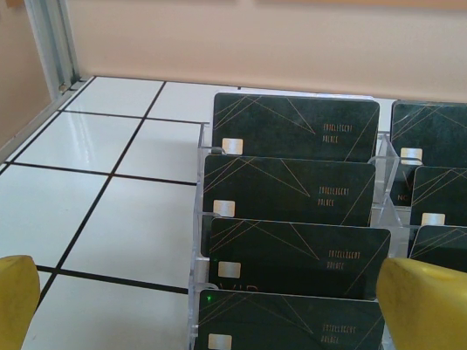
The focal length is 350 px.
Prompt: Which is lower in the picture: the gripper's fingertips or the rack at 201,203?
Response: In the picture, the gripper's fingertips appear lower than the rack at 201,203.

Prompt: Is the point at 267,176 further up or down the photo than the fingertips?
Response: The point at 267,176 is further up in the photo.

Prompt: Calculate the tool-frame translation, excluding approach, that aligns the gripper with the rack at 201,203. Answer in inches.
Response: Aligning the claw with the rack at 201,203 in the gripper's own frame takes 0.1 in left and 1.3 in down.

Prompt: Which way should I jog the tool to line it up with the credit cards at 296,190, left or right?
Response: Going by the photo, right.

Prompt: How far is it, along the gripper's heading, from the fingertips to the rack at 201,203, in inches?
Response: Looks like 3.2 in.

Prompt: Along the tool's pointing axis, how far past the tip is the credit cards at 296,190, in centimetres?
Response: 7.8 cm from the fingertips.

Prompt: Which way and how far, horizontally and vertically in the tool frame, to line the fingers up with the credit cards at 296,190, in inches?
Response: It's 1.8 in right and 1.0 in down in the gripper's frame.

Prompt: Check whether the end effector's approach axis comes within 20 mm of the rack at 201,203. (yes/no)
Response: no

